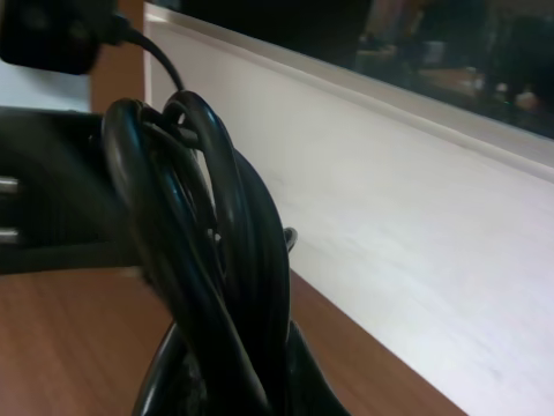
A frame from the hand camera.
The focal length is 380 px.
1. Depth estimate for the surface at (519, 175), please. Report lengths in cm. Just the number.
43.1
2. Compute the depth of the surface at (492, 269) in camera coordinates. Report lengths in cm. Just the number.
48.1
3. what depth is the surface at (233, 230) at
Report lengths in cm. Just the number.
7.7
4. How far does the surface at (519, 175) sit from the surface at (112, 59)? Report lengths in cm. Just the number.
89.5
